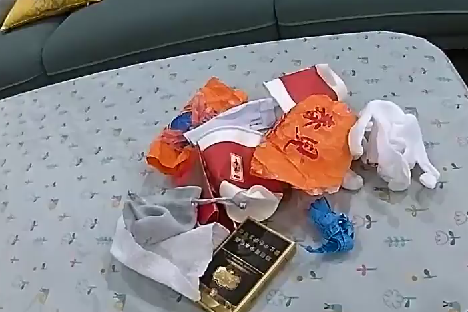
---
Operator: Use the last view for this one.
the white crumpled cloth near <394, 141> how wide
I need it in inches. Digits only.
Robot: 3.9
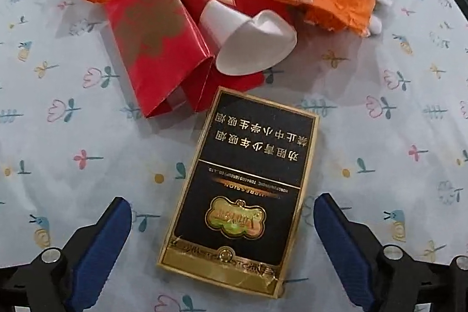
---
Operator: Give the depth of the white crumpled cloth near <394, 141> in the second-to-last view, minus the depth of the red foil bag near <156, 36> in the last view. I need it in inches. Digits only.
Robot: 10.1
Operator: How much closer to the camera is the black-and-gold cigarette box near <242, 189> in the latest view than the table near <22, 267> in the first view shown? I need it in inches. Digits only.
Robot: 10.4
